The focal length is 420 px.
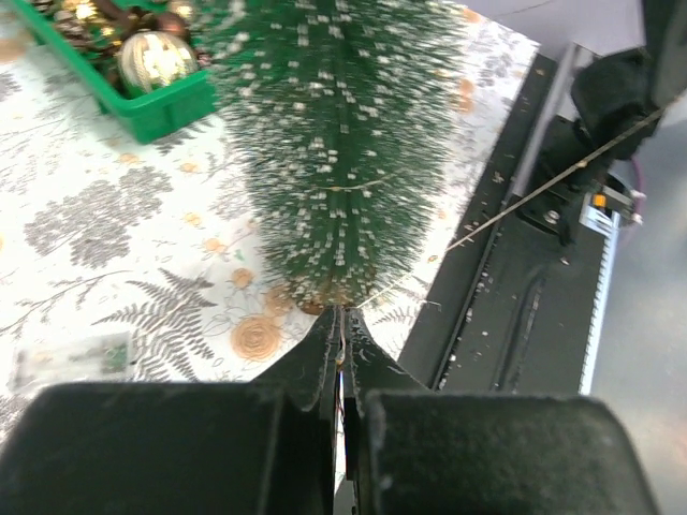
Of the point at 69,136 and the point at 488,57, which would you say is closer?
the point at 69,136

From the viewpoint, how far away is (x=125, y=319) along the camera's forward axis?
338mm

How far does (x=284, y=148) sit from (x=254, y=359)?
21.8 cm

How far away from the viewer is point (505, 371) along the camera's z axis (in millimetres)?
377

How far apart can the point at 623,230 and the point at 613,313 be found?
12.3 centimetres

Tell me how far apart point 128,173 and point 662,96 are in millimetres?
431

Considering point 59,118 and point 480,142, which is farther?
point 480,142

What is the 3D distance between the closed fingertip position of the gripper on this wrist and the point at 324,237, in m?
0.082

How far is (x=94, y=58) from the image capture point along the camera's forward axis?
43.0 cm

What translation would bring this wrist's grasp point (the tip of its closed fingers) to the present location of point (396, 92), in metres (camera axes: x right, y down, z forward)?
(0.020, -0.080, 0.000)

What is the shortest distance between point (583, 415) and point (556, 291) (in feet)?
1.461

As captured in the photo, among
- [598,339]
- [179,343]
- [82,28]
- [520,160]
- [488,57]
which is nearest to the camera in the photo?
[179,343]

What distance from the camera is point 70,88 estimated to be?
44.1 cm

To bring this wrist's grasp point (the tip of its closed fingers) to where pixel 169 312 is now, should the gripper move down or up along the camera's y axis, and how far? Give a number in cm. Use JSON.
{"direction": "down", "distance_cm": 2.3}

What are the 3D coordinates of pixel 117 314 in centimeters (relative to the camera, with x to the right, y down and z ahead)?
(-18.5, 4.3, 33.8)

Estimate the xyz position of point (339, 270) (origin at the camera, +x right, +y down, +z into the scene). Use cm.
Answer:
(-0.3, 0.6, 25.7)

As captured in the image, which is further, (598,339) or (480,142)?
(480,142)

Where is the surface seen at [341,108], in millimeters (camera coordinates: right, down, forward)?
(-1, -55, 151)

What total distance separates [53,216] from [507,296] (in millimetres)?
431

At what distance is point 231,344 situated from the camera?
0.344 metres

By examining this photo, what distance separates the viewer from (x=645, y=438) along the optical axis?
0.371m

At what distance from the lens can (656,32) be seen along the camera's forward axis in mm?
244

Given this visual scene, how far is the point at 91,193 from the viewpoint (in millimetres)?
386

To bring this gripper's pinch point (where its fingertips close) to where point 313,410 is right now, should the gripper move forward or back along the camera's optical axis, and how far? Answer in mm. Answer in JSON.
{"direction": "back", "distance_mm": 107}

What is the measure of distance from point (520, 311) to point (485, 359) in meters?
0.068

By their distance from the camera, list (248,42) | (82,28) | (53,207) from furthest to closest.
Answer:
(82,28) → (53,207) → (248,42)

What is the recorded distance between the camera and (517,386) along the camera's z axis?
37.1cm
